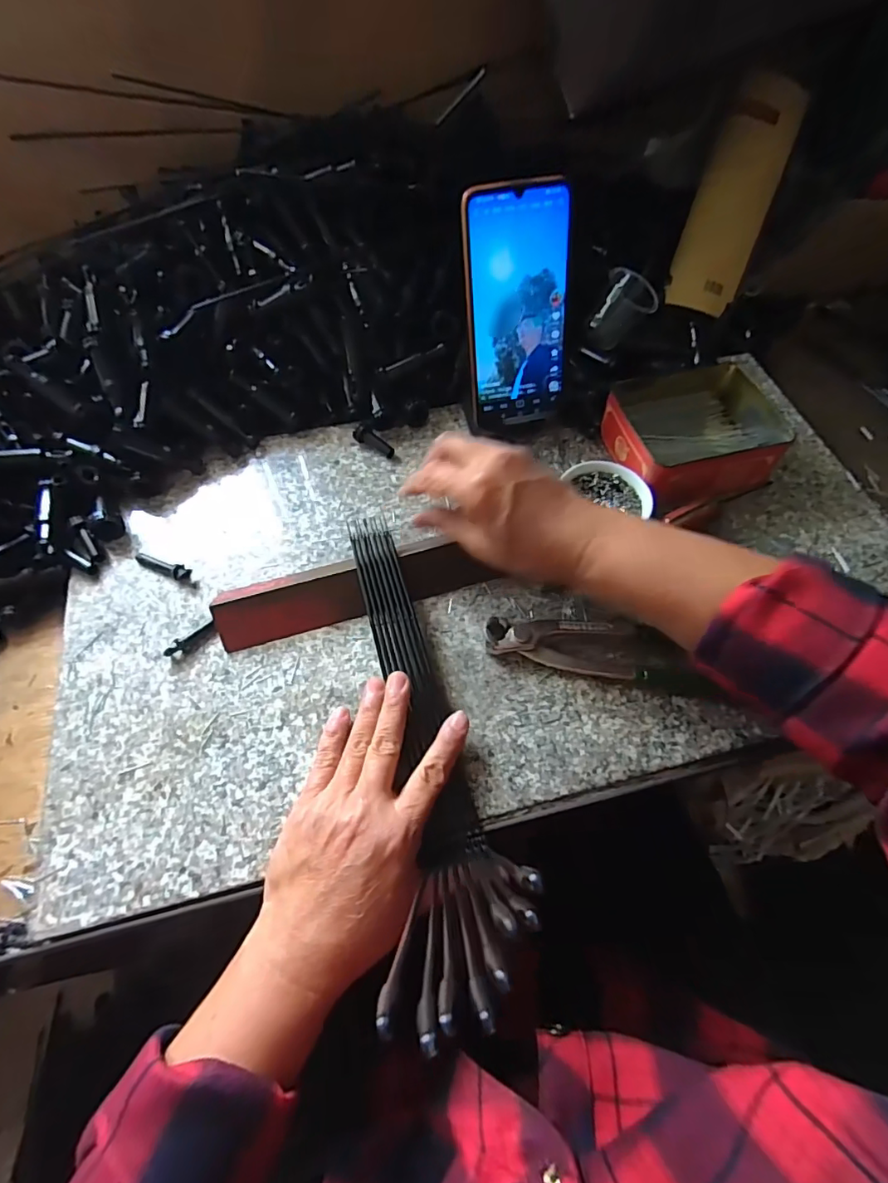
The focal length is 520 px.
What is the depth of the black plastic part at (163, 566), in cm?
39.3
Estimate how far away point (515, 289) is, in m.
0.399
